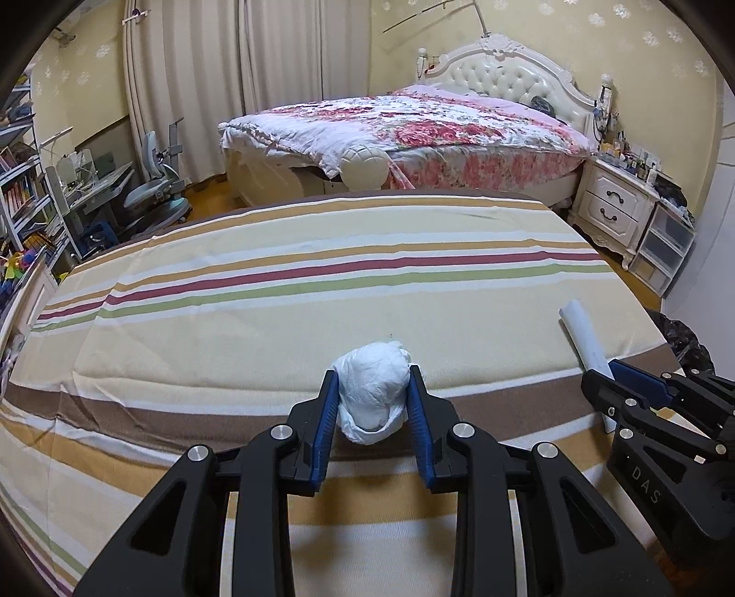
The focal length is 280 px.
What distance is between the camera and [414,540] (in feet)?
0.295

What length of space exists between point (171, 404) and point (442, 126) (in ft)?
2.747

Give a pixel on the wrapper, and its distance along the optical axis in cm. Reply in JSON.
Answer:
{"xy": [583, 335], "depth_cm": 14.7}

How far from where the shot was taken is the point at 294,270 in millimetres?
218

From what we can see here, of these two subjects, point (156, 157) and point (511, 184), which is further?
point (156, 157)

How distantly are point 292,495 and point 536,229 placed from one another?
12.41 inches

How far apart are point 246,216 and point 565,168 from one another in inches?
58.55

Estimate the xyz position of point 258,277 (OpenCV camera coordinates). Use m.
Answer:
(-0.091, -0.025, 0.214)

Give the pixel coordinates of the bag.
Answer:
(689,340)

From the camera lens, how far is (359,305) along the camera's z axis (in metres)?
0.189

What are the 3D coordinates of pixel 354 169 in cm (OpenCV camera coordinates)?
(-3.1, -25.2, 46.7)

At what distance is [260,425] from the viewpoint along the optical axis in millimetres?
130

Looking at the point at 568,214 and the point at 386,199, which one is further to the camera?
the point at 568,214

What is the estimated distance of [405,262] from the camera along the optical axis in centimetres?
22.0

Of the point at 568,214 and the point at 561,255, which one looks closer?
the point at 561,255

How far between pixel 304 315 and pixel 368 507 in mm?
124

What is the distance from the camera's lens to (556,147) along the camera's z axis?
905 mm

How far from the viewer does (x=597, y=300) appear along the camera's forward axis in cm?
18.3

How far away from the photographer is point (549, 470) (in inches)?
2.07
